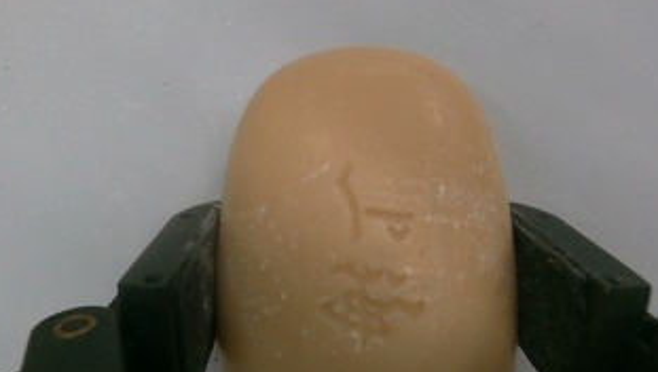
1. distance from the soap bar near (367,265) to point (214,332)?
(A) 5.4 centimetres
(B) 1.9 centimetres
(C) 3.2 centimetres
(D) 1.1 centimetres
C
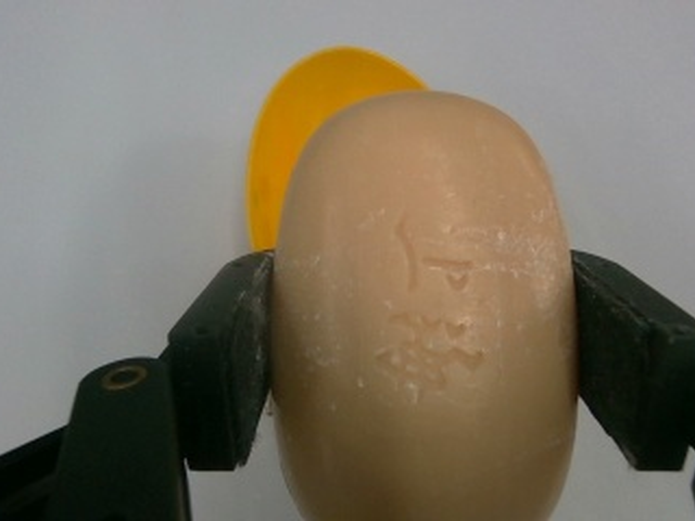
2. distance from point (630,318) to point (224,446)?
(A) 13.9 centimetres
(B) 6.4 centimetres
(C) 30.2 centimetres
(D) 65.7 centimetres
B
